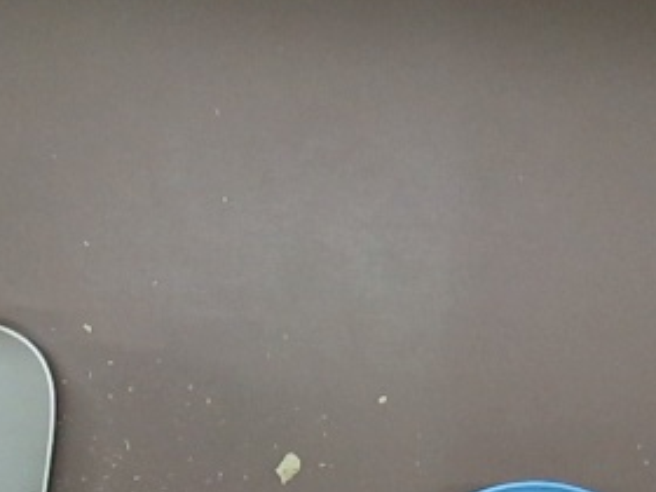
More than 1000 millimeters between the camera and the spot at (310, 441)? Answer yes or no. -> no
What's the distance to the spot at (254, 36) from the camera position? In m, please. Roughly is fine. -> 0.61 meters
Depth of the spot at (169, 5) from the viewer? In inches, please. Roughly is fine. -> 24 inches
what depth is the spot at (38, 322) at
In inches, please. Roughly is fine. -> 23 inches
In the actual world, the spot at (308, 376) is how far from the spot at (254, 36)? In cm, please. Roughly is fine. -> 22 centimeters
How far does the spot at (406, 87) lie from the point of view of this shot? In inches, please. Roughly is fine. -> 24 inches
